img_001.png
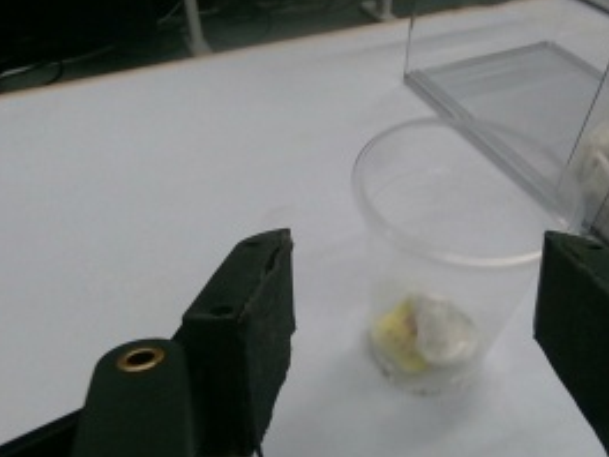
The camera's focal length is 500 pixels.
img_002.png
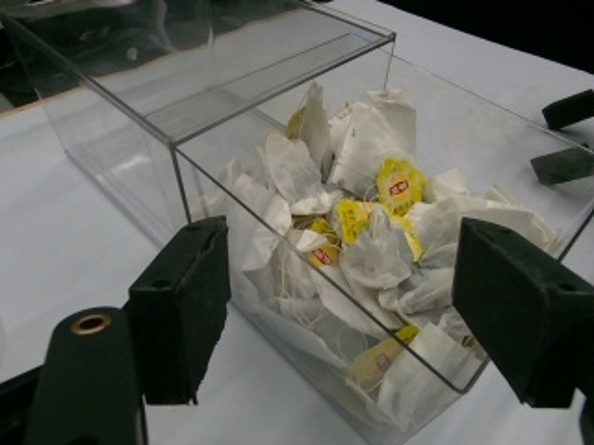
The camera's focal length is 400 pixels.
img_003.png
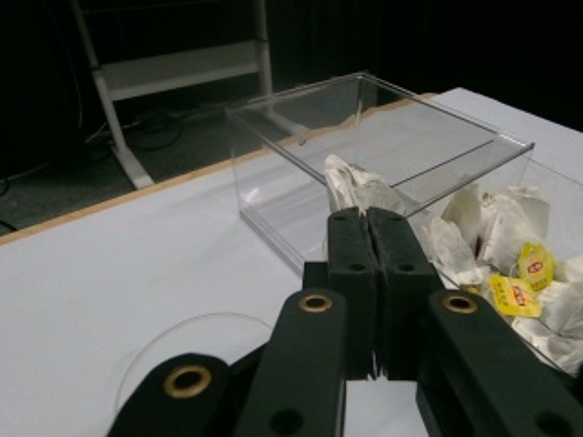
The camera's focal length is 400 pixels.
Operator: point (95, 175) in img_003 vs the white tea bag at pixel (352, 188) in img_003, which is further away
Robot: My answer is point (95, 175) in img_003.
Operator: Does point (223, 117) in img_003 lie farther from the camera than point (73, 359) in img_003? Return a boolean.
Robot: True
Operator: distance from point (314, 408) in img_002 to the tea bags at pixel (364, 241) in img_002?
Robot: About 9.4 cm, straight-line.
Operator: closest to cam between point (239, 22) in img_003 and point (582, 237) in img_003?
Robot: Closer: point (582, 237) in img_003
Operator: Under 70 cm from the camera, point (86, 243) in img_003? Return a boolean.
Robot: True
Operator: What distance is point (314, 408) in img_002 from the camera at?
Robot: The depth is 19.9 cm.
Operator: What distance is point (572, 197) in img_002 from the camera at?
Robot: Roughly 20.0 cm from the viewpoint.
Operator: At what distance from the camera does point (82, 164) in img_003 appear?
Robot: That's 172.8 cm.
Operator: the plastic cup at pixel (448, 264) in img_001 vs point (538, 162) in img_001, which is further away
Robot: It's point (538, 162) in img_001.
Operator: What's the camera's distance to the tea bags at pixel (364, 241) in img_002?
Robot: I'd estimate 16.2 cm.
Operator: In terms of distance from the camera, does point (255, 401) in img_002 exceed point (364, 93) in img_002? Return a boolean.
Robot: False
